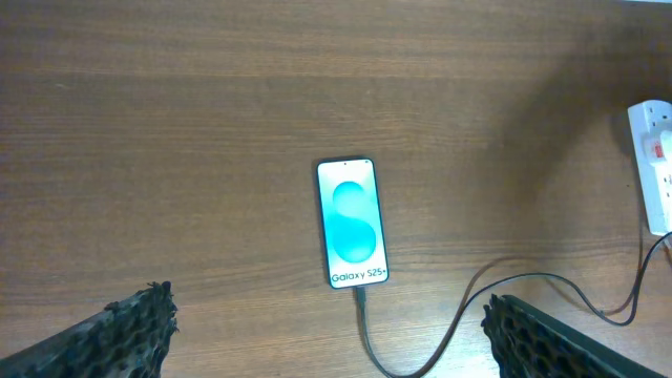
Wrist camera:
- Give me the width of the phone, please. (in centimetres) A rough figure will do. Number only.
= 7
- What is the true length of the phone, not its size in pixels? (in centimetres) A rough figure will do. Number only.
= 16
- Tell me the distance between the camera and the phone. (in centimetres) A rough figure will do. Number only.
= 43
